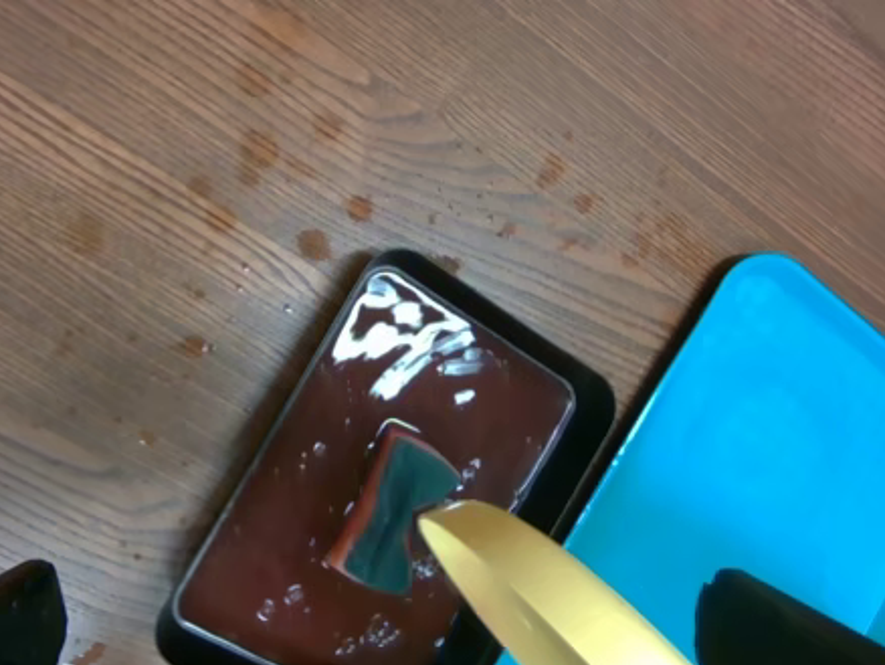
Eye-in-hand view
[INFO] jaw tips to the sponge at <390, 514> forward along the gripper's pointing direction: 10.0 inches.
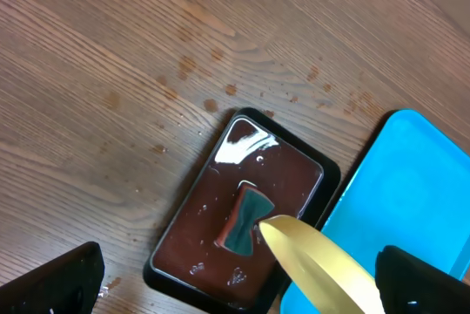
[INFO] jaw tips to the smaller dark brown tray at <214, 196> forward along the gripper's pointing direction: 10.8 inches.
